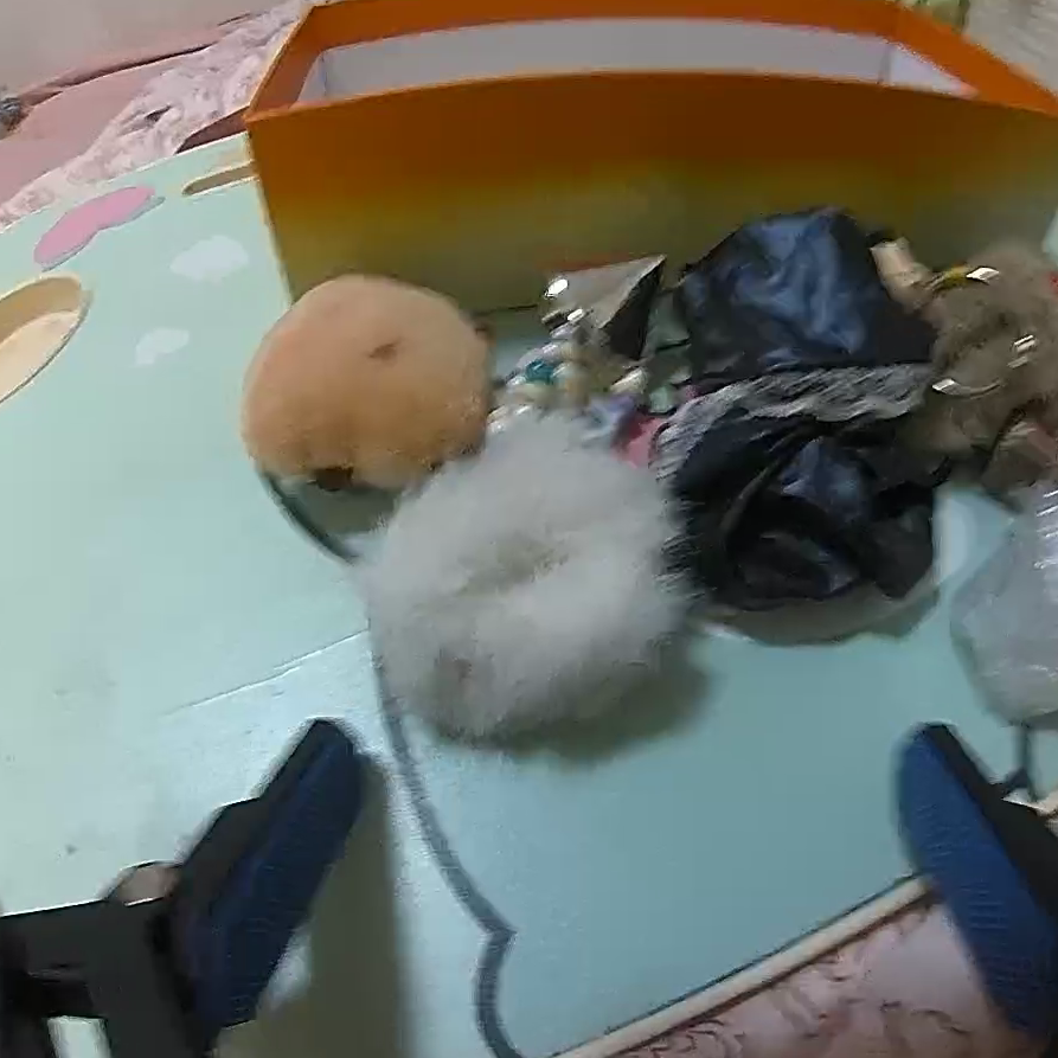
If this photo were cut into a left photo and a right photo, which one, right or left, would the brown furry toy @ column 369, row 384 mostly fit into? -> Left.
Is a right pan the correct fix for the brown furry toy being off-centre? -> No.
